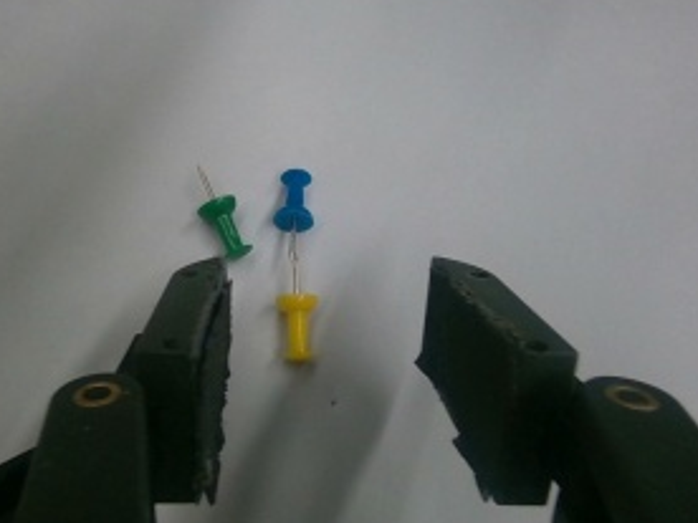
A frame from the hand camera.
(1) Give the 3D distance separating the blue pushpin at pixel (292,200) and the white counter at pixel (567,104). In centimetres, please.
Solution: 9.1
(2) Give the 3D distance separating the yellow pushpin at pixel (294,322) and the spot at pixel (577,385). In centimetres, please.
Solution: 5.9
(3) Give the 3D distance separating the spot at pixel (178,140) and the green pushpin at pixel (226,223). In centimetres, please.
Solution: 2.7
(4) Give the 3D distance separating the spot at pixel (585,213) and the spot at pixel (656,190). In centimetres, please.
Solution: 2.5
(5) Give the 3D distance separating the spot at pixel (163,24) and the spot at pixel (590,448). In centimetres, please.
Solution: 13.6
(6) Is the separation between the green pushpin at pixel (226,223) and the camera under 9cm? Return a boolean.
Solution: False
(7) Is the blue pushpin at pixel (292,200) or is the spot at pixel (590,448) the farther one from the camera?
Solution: blue pushpin at pixel (292,200)
